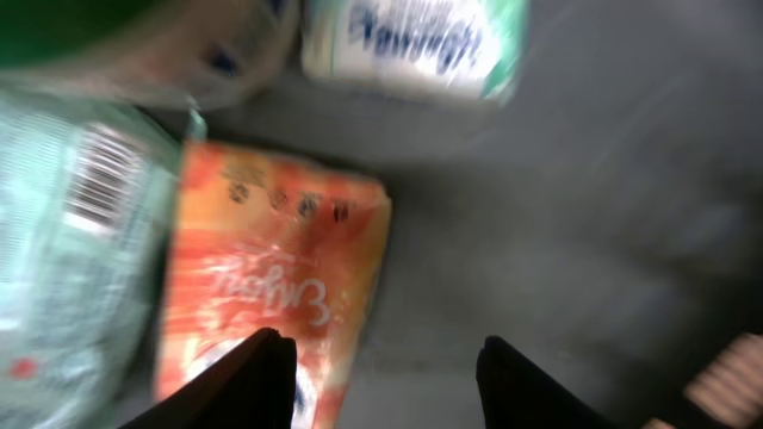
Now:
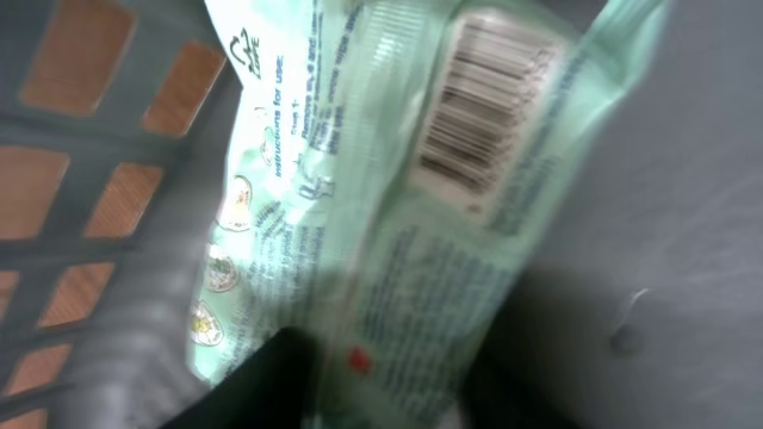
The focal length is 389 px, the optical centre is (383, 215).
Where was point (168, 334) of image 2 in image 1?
out of view
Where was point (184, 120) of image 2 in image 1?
out of view
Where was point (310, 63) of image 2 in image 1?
out of view
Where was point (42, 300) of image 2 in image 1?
out of view
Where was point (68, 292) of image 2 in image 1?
out of view
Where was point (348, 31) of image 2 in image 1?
out of view
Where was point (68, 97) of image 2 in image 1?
out of view
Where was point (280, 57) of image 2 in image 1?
out of view
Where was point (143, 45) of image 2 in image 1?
out of view
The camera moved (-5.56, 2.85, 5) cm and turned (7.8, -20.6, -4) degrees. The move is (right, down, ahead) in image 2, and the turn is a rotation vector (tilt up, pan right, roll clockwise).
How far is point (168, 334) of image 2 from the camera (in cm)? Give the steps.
Match in image 1: out of view, so can't triangulate
Estimated depth ≈ 13.8 cm
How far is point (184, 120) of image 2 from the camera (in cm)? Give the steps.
Match in image 1: out of view, so can't triangulate
Estimated depth ≈ 10.7 cm
